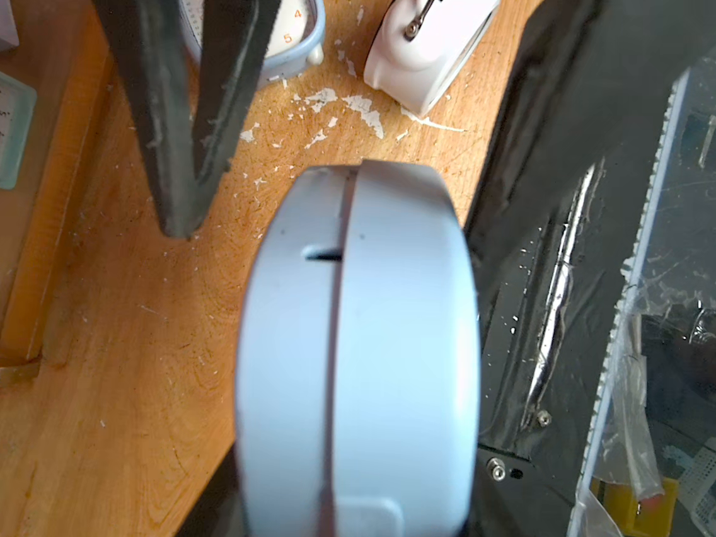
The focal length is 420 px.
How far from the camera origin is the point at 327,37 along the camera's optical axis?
28.9 cm

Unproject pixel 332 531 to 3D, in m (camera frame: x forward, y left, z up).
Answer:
(0.075, 0.004, -0.040)

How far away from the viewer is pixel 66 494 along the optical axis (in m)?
0.28

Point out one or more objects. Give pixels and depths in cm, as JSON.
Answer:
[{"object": "light-blue clock", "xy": [357, 377], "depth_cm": 7.0}]

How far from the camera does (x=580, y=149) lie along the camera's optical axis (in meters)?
0.07

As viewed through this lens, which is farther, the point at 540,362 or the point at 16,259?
the point at 540,362

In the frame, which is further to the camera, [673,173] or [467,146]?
[673,173]

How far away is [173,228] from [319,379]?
5.8cm

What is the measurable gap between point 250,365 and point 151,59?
0.06m

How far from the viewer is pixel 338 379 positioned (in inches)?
2.74

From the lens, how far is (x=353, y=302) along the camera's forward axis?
0.07 meters

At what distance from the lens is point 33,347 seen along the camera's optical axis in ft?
0.83

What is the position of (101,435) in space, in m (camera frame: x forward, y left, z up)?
(0.284, 0.167, -0.100)

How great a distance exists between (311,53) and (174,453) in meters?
0.26

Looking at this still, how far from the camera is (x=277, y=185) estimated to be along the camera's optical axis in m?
0.29

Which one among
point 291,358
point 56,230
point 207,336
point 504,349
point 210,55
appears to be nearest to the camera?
point 291,358

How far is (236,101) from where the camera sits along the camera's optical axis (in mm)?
104

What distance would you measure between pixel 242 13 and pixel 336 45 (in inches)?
8.48
